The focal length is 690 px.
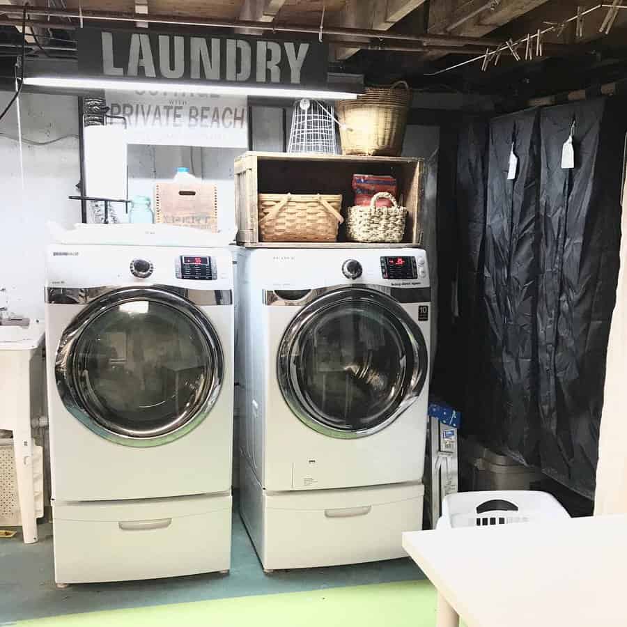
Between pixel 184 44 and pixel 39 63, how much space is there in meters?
1.33

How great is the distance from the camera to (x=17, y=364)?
126 inches

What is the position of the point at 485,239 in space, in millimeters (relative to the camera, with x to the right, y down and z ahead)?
(845, -364, 3381)

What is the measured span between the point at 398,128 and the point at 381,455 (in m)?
1.57

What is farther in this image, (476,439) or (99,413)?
(476,439)

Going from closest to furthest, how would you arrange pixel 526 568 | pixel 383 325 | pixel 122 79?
pixel 526 568
pixel 122 79
pixel 383 325

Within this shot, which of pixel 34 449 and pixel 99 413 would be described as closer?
pixel 99 413

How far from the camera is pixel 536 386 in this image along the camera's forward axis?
3.05 metres

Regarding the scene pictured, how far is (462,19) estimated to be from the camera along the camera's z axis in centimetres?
280

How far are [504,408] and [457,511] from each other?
1.78 ft

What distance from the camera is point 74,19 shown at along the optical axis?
2959 millimetres

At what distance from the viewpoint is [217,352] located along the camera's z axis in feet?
9.54

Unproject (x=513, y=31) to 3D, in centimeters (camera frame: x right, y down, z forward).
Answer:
(91, -129, 315)

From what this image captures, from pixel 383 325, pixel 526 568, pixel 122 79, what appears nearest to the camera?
pixel 526 568

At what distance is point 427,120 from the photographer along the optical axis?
4.03 meters

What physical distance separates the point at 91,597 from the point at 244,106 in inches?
95.9

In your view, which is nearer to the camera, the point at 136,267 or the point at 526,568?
the point at 526,568

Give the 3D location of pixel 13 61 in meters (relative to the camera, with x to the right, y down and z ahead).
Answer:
(-1.52, -1.28, 3.50)

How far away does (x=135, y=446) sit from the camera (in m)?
2.87

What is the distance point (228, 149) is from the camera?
379cm

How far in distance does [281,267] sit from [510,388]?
120 centimetres

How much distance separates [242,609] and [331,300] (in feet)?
4.36

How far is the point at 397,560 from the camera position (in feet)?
10.6
